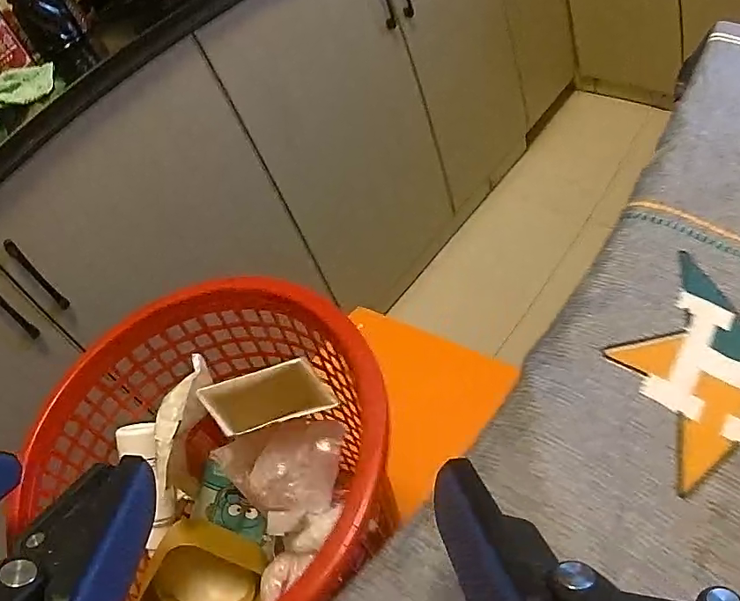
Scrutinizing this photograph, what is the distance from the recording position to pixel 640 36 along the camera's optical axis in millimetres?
1283

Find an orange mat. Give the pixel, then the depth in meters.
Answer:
[444, 385], 0.405 meters

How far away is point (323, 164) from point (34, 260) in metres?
0.502

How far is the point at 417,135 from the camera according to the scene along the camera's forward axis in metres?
1.067

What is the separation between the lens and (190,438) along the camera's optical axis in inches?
10.23

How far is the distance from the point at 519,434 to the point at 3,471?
0.756 feet

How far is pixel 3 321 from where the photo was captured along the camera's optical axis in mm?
573

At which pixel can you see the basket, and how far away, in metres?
[366,385], 0.215 metres

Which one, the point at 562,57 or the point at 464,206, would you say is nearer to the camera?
the point at 464,206

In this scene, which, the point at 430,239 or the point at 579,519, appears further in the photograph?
the point at 430,239

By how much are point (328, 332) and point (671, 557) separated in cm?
17.3

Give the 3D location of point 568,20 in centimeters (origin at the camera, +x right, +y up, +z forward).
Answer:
(62.2, 83.6, 139.5)

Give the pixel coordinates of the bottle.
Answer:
(135, 443)

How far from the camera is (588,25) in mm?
1377

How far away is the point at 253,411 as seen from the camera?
20.8 cm

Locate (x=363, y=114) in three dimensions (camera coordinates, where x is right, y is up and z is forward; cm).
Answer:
(-0.6, 33.4, 93.5)

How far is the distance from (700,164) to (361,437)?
0.233 m

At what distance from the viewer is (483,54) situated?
1.144m

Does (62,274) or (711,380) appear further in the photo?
(62,274)

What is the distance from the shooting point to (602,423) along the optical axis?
7.23 inches
